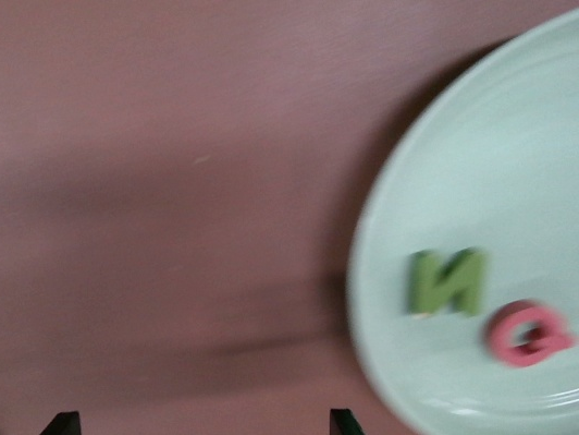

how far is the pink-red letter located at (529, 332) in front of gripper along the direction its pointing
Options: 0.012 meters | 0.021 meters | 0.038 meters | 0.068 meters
0.038 meters
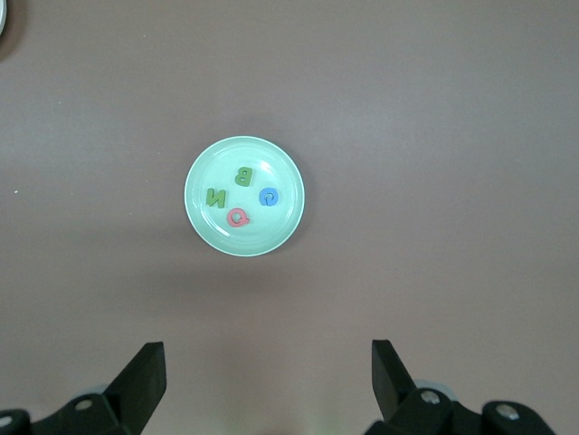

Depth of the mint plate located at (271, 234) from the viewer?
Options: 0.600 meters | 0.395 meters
0.600 meters
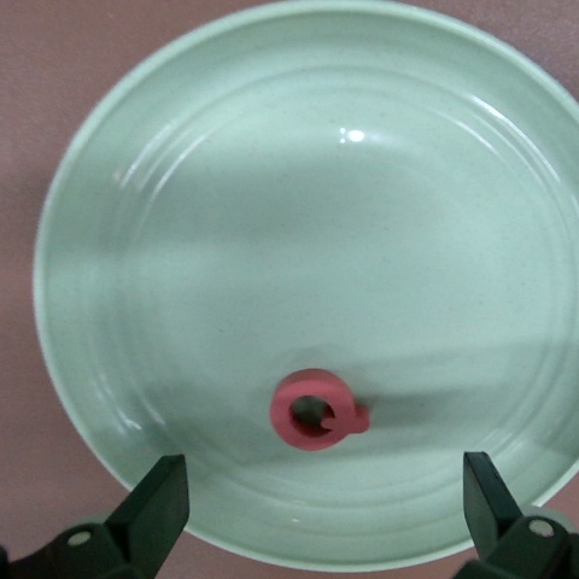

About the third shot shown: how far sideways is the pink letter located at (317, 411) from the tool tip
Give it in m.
Left: 0.004 meters
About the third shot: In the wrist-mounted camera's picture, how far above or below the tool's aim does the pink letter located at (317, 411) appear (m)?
Up: 0.011 meters
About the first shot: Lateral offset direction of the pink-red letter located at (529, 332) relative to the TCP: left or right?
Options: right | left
right
